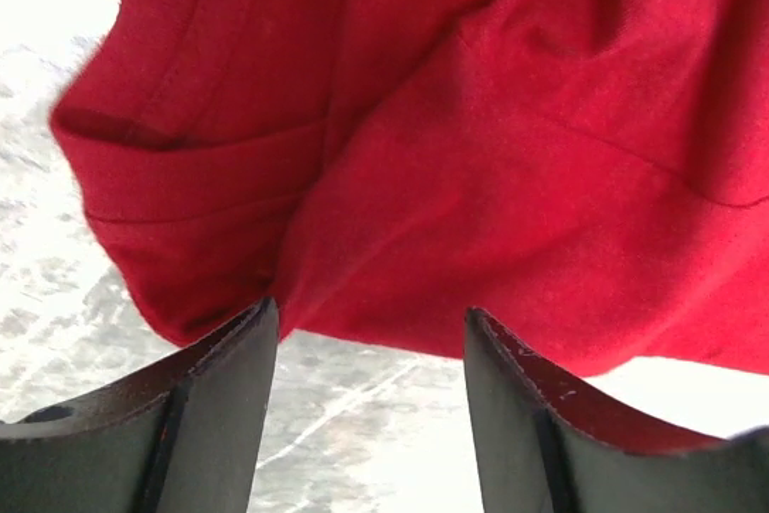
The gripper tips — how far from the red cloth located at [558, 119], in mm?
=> The distance from the fingertips to the red cloth located at [558, 119] is 73 mm.
